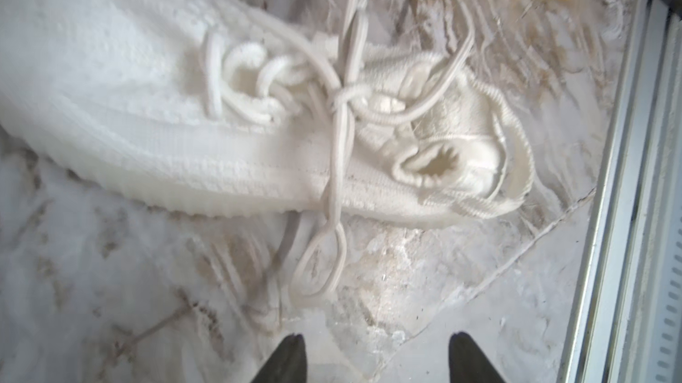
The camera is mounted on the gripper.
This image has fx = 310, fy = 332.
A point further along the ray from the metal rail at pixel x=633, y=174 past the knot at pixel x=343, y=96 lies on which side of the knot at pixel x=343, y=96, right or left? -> left
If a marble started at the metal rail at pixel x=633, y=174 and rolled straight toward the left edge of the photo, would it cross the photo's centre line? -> yes
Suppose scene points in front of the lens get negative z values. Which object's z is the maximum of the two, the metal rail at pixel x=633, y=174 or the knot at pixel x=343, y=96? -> the knot
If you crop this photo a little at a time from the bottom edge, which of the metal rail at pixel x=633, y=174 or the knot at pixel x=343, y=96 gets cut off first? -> the metal rail
